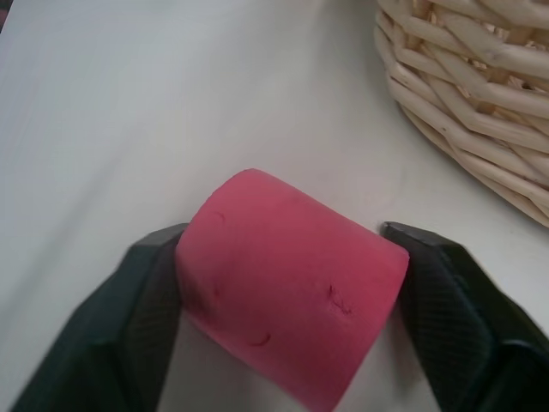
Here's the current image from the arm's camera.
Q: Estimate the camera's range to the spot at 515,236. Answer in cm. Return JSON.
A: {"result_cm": 10.7}
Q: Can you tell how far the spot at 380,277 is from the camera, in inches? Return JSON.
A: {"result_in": 2.9}
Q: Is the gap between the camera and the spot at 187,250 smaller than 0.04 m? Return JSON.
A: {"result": false}
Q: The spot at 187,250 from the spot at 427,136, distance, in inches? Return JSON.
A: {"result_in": 3.6}
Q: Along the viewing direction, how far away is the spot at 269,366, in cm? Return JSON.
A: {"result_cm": 7.4}
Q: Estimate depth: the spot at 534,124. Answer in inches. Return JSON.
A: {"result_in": 3.4}
